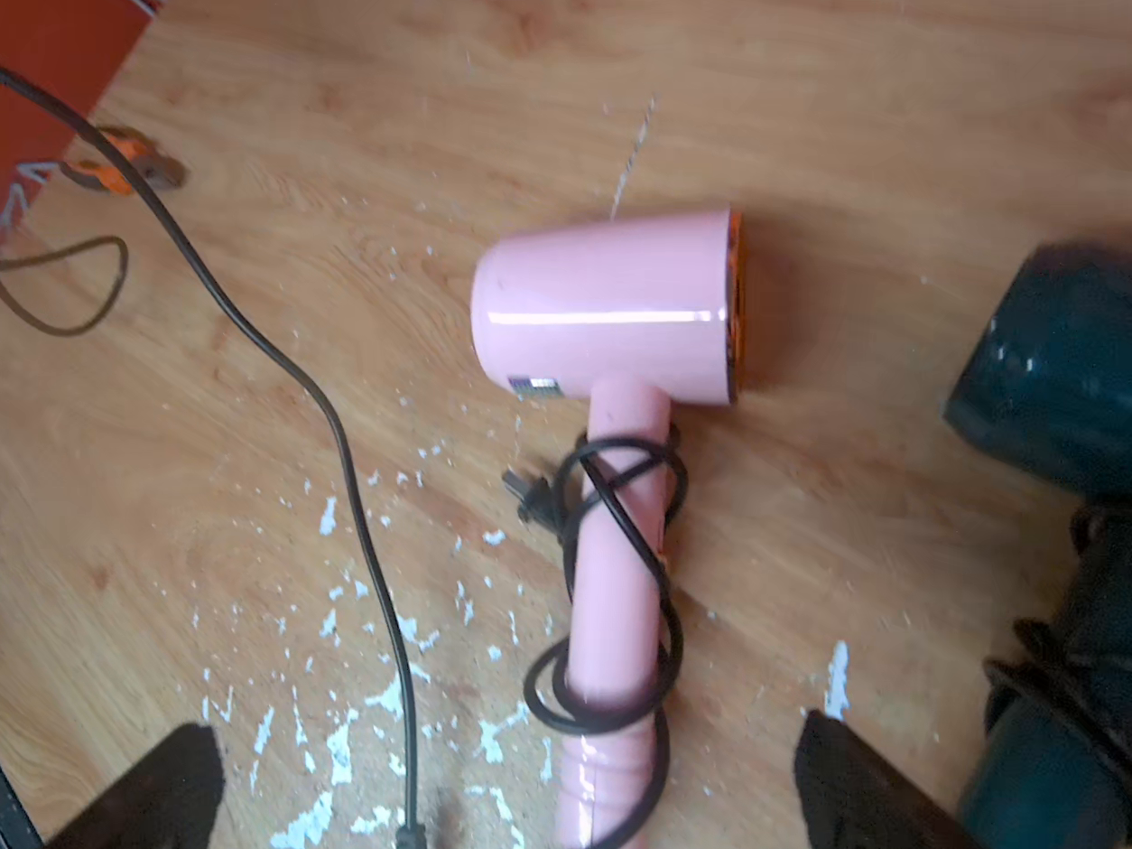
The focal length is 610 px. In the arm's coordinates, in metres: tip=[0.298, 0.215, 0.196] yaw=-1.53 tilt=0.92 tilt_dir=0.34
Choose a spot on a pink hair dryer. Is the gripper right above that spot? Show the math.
Pink hair dryer: pixel (601, 311)
Where the gripper would land: (655, 714)
Gap right in the image ≈ -0.004 m
Gap up in the image ≈ 0.138 m
Image right, in the arm's axes = (cos(yaw), sin(yaw)) = (cos(-1.53), sin(-1.53)) = (0.041, -0.999)
Image up, in the arm's axes = (-sin(yaw), cos(yaw)) = (0.999, 0.041)
Move = gap right × image right + gap up × image up = -0.004 × (0.041, -0.999) + 0.138 × (0.999, 0.041) = (0.138, 0.010) m
New position = tip + move = (0.298, 0.215) + (0.138, 0.010) = (0.436, 0.225) m
Distance to move = √(0.138² + 0.010²) = 0.138 m
Lined up (within 0.02 m)? 0.138 ≥ 0.02, so no
